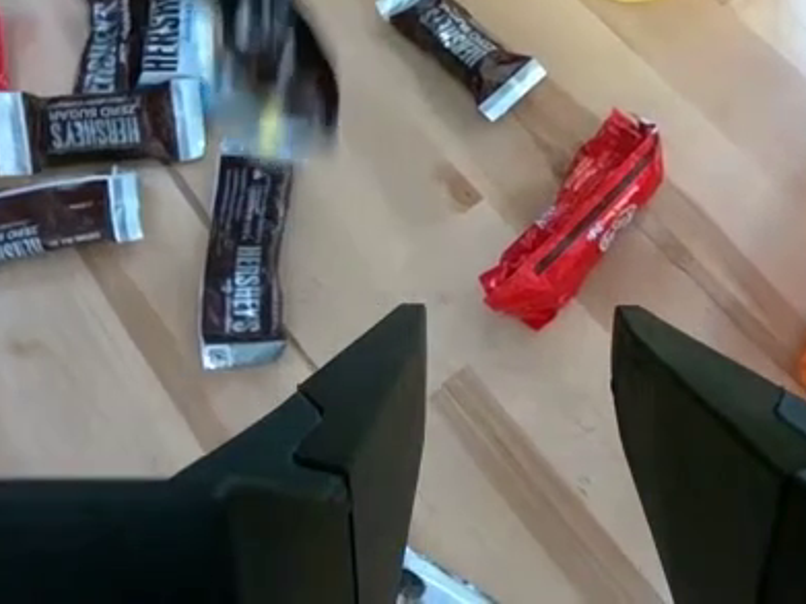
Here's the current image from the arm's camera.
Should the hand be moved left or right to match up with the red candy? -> Right
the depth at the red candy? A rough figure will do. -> 0.22 meters
